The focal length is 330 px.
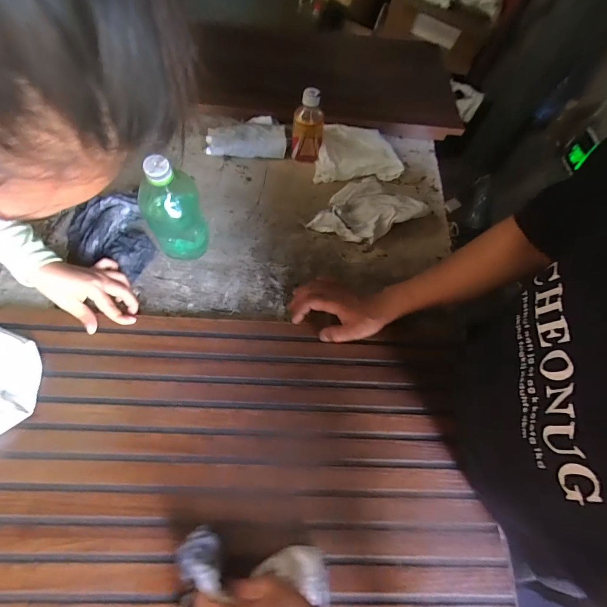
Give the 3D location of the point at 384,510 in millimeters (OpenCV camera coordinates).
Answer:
(95, 245, 419)

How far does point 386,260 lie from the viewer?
0.599 meters

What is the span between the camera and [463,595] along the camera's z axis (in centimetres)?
39.3

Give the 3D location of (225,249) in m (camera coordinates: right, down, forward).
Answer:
(-0.137, -0.096, 0.566)

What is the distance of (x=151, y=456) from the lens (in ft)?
1.344

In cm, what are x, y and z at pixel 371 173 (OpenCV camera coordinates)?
(14.3, -27.9, 69.1)

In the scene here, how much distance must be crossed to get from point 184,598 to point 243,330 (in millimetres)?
298

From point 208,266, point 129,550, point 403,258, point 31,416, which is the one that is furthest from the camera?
point 403,258

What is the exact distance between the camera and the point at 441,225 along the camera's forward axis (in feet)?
2.162

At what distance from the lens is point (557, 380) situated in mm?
253

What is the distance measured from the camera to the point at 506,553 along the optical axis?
419 mm

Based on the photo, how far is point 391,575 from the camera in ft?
1.290

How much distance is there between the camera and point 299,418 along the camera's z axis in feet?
1.470

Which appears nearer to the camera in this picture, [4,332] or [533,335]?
[533,335]

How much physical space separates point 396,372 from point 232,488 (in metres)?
0.264

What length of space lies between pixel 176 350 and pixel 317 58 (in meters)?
0.978

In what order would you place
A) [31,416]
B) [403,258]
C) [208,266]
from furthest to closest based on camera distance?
[403,258], [208,266], [31,416]

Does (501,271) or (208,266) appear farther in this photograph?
(208,266)

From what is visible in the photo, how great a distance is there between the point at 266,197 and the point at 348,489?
0.498m

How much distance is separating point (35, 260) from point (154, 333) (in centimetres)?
17.8

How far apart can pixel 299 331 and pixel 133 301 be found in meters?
0.251

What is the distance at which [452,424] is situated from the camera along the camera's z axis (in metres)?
0.466
